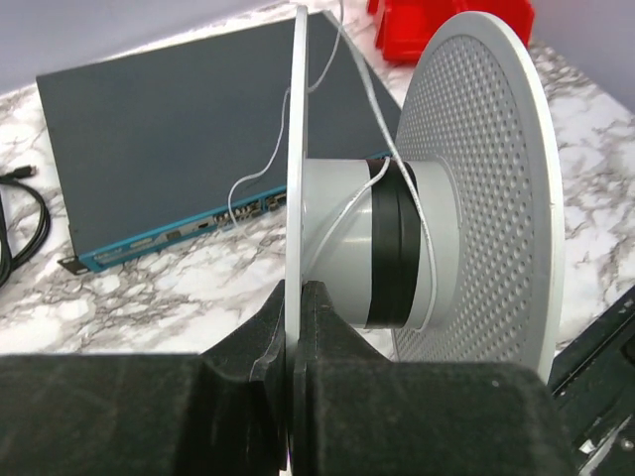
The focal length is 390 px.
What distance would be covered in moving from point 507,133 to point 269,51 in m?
0.538

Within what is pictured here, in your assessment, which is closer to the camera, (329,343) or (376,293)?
(329,343)

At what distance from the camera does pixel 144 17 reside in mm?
594

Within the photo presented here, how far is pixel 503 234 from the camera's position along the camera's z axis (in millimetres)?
118

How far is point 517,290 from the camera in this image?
0.358 ft

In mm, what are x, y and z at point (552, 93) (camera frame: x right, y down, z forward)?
(390, -251, 647)

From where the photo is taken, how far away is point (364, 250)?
5.80 inches

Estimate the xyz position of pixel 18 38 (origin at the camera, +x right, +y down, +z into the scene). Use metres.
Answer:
(-0.407, -0.276, 0.519)

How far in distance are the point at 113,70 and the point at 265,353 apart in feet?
1.927

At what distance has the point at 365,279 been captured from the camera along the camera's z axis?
15.0 centimetres

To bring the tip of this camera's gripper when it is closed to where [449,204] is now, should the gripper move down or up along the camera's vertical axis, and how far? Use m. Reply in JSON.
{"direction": "up", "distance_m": 0.033}

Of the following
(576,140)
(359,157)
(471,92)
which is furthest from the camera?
(576,140)

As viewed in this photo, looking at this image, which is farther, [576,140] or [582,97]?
[582,97]

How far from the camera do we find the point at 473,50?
13.6cm

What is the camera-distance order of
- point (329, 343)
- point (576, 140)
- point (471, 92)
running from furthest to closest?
point (576, 140) → point (471, 92) → point (329, 343)

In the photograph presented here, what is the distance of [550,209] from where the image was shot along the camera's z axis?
9.4cm

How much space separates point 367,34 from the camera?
670 millimetres

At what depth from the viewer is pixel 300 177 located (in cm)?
9.3

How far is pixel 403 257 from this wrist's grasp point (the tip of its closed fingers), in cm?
4.0

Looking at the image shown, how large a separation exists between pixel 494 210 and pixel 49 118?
22.05 inches

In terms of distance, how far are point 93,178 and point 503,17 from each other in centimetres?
70.2

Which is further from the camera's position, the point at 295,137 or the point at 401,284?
the point at 401,284

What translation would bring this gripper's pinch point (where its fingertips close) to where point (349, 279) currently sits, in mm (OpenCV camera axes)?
(18, -5, 0)

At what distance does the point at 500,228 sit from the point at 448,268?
1.21 inches

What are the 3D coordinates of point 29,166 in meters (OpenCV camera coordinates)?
(-0.376, -0.099, 0.496)

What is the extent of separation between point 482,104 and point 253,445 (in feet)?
0.402

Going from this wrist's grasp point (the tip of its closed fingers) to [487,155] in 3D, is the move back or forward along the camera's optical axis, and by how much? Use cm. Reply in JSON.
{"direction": "back", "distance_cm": 2.3}
